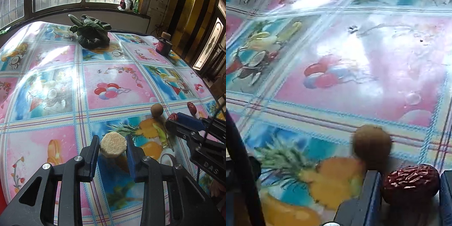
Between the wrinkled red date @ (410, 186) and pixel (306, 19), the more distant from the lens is pixel (306, 19).
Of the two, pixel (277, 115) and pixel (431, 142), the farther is pixel (277, 115).
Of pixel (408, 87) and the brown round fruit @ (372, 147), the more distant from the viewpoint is pixel (408, 87).
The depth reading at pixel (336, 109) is 18cm.
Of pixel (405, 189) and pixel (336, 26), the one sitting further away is pixel (336, 26).
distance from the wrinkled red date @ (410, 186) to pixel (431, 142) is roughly 4cm
